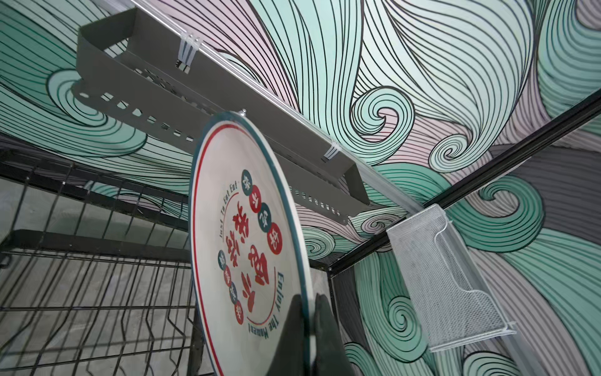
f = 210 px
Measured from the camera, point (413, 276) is 51.9 cm away.
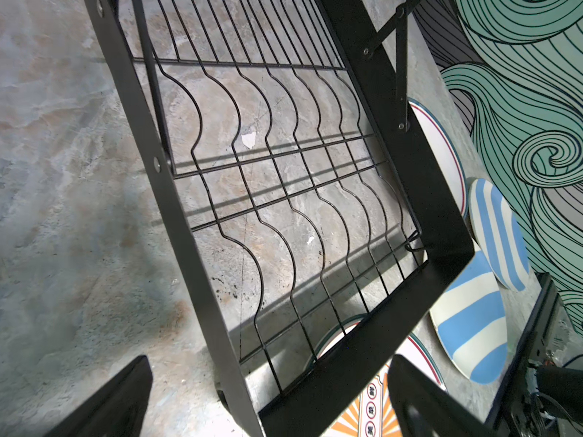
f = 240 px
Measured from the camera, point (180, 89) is 20.2 cm away.
